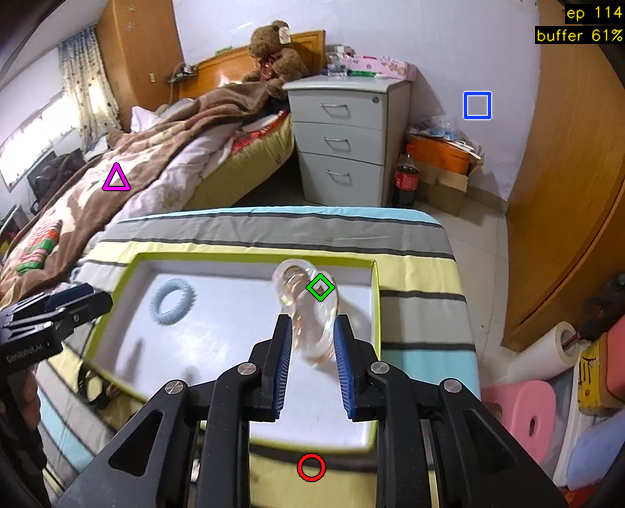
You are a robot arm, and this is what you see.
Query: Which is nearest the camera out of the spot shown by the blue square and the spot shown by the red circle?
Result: the spot shown by the red circle
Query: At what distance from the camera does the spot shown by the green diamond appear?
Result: 0.181 metres
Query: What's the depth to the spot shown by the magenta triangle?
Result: 0.720 metres
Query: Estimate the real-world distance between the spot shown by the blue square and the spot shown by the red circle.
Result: 1.300 metres
